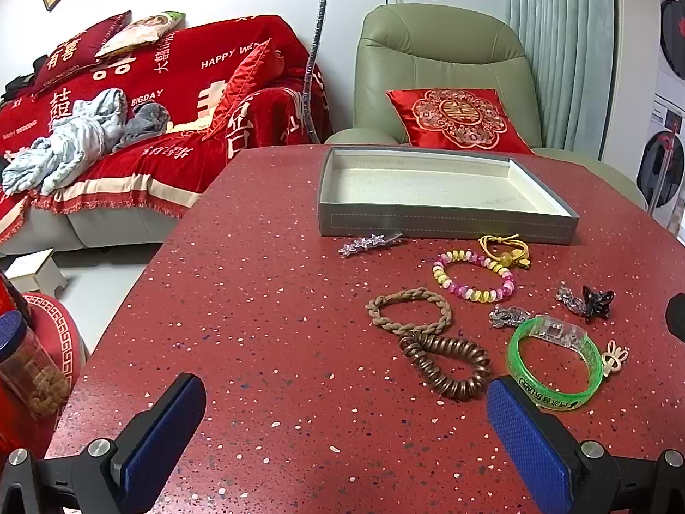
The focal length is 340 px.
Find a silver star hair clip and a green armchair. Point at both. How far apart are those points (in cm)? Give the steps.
Silver star hair clip: pixel (378, 240), depth ≈ 31.1 cm
Green armchair: pixel (411, 46), depth ≈ 107.3 cm
Offset in the image plane ≈ 91.4 cm
Depth offset = 107.3 − 31.1 = 76.2 cm
Total distance = √(offset in the image plane² + depth offset²) = √(91.4² + 76.2²) = 119.0 cm
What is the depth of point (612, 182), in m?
0.72
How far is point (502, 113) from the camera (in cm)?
96.9
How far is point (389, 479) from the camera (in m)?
0.15
